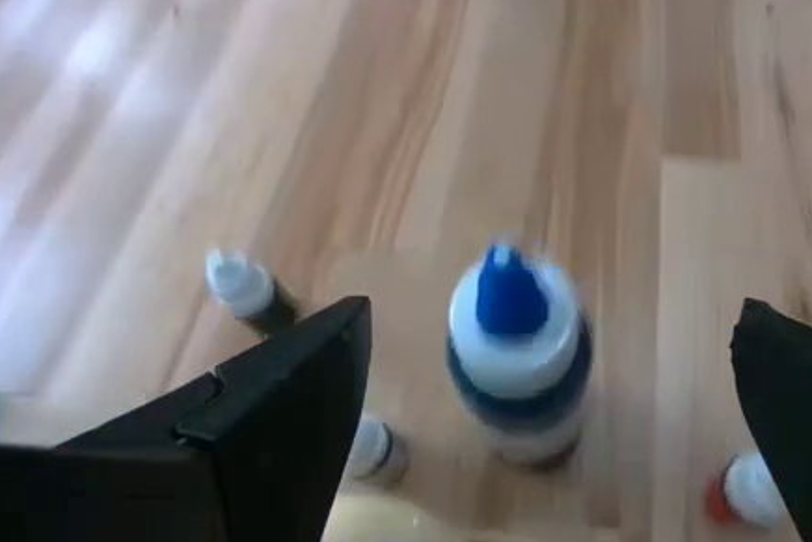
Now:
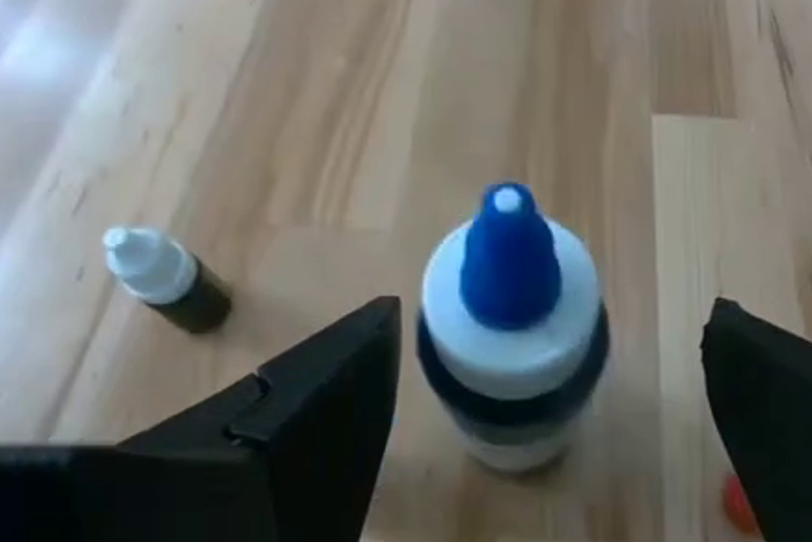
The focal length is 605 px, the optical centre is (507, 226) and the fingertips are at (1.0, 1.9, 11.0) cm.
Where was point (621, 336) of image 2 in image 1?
[624, 345]
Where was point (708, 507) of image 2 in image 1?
[692, 499]
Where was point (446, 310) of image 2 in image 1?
[465, 327]
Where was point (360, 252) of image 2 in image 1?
[406, 273]
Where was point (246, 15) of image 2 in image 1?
[316, 66]
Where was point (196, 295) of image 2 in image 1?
[272, 308]
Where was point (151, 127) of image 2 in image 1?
[236, 163]
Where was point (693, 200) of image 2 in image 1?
[695, 231]
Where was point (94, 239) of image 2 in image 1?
[190, 257]
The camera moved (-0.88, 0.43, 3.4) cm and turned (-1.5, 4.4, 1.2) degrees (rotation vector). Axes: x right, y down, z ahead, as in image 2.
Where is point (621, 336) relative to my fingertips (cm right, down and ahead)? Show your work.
In image 1: (624, 345)
Lens distortion: small
With the camera's turn undone = (624, 345) rotated by (1.5, -4.4, -1.2) degrees = (578, 325)
Parallax in x = 578 - 621 = -43 px
Pixels from centre = 578 - 507 = 71 px
Depth = (focal length * move right - pixels from centre * move ahead) / parallax = (605 * (-0.88) - 71 * 3.4) / (-43) = (-532.4 - 241.4) / (-43) = -773.8 / (-43) = 18.0 cm
Right of the camera = (x - centre x) * depth / focal length = (621 - 507) * 18.0 / 605 = 3.4 cm
Down from the camera = (y - centre y) * depth / focal length = (336 - 226) * 18.0 / 605 = 3.3 cm
Offset = (right, down, depth) - fingertips = (3.4, 3.3, 18.0) - (1.0, 1.9, 11.0) = (2.4, 1.4, 7.0) cm
Would the fingertips close on that exact spot? no
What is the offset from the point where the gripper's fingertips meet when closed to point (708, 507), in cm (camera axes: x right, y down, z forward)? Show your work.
In image 1: (692, 499)
Lens distortion: small
With the camera's turn undone = (692, 499) rotated by (1.5, -4.4, -1.2) degrees = (646, 472)
Parallax in x = 646 - 708 = -62 px
Pixels from centre = 646 - 507 = 139 px
Depth = (focal length * move right - pixels from centre * move ahead) / parallax = (605 * (-0.88) - 139 * 3.4) / (-62) = (-532.4 - 472.6) / (-62) = -1005 / (-62) = 16.2 cm
Right of the camera = (x - centre x) * depth / focal length = (708 - 507) * 16.2 / 605 = 5.4 cm
Down from the camera = (y - centre y) * depth / focal length = (507 - 226) * 16.2 / 605 = 7.5 cm
Offset = (right, down, depth) - fingertips = (5.4, 7.5, 16.2) - (1.0, 1.9, 11.0) = (4.4, 5.6, 5.2) cm
Would the fingertips close on that exact spot? no
